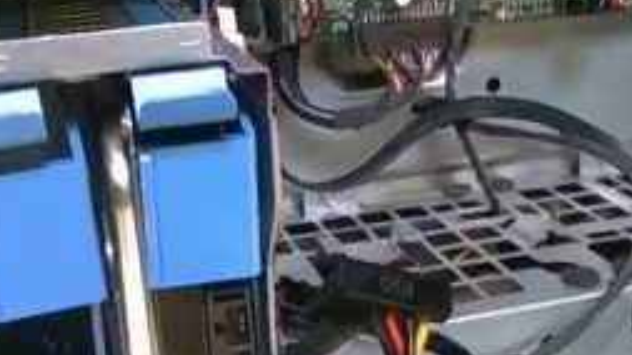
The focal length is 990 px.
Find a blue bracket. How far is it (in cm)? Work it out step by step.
Pixel: (196, 133)
Opposite edges: (188, 72), (209, 283)
Size in the image = √((209 - 188)² + (283 - 72)²) = 212 px
Physical size ≈ 3.9 cm
Depth = focal length · physical size / size in the image = 990 · 3.9 / 212 = 18.2 cm
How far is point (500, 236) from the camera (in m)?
0.32
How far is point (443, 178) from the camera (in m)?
0.35
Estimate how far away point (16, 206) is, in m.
0.17
